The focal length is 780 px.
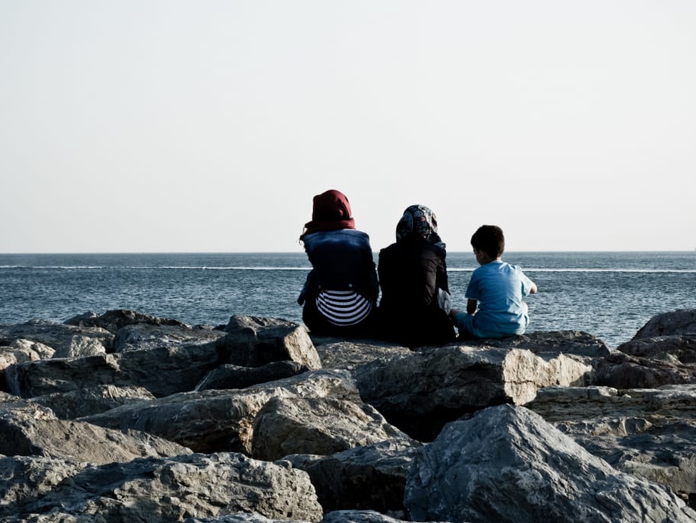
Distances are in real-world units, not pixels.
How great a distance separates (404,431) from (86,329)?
22.0 feet

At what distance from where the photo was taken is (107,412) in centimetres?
444

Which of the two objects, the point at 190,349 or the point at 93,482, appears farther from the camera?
the point at 190,349

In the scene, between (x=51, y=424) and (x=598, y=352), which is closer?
(x=51, y=424)

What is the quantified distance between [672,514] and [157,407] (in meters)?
2.71

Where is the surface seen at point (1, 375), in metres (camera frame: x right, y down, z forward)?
(-3.07, 1.01, 6.90)

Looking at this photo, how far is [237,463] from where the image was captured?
2.84 metres

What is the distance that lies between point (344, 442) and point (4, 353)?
16.5ft

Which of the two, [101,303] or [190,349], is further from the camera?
[101,303]

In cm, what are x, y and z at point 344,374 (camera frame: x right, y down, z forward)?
(-2, 73, 499)

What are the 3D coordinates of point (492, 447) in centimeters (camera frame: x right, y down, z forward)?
(50, 64, 267)

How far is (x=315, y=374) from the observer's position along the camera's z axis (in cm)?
497

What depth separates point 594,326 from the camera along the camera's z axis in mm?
21583

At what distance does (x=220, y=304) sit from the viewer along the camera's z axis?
34.1 m

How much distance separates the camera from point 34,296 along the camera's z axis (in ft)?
136

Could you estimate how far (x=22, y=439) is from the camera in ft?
10.5

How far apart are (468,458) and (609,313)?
25.7 metres

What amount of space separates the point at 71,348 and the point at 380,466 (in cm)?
557

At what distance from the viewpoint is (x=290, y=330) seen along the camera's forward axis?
234 inches

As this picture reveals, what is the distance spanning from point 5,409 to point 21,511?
2.30m

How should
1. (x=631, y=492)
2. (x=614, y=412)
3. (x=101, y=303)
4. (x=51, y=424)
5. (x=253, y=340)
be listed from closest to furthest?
(x=631, y=492), (x=51, y=424), (x=614, y=412), (x=253, y=340), (x=101, y=303)

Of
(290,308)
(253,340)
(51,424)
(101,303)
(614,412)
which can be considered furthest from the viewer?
(101,303)

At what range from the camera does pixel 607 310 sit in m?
27.9
